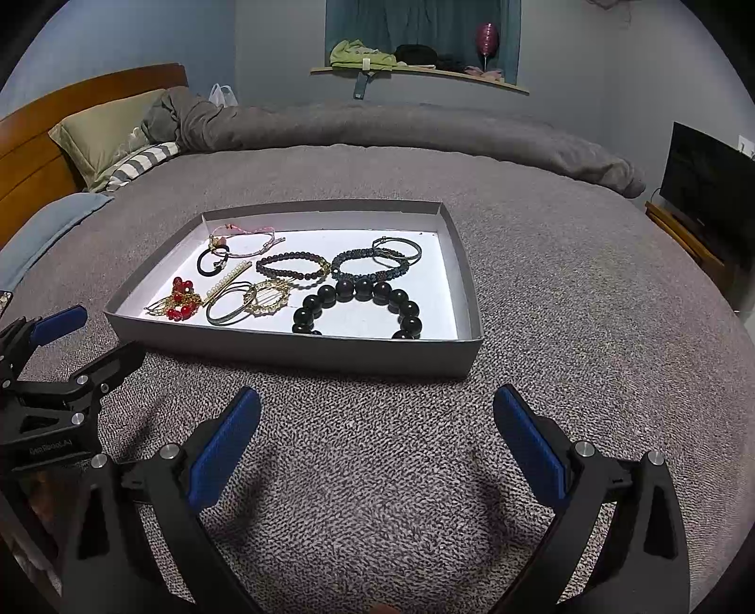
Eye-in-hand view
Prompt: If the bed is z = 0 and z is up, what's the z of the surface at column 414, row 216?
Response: Relative to the bed, the height of the surface at column 414, row 216 is 1.8 centimeters.

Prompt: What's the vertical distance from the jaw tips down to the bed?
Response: The tool tip's height over the bed is 2.7 centimeters.

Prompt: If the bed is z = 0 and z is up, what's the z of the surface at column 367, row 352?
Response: Measured up from the bed, the surface at column 367, row 352 is at 2.1 centimeters.

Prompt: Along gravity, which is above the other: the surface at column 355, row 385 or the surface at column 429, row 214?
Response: Of the surface at column 355, row 385 and the surface at column 429, row 214, the surface at column 429, row 214 is higher.

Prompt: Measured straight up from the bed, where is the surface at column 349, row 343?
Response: The surface at column 349, row 343 is 2.8 centimeters above the bed.

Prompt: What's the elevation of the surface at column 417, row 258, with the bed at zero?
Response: Measured up from the bed, the surface at column 417, row 258 is at 0.0 centimeters.

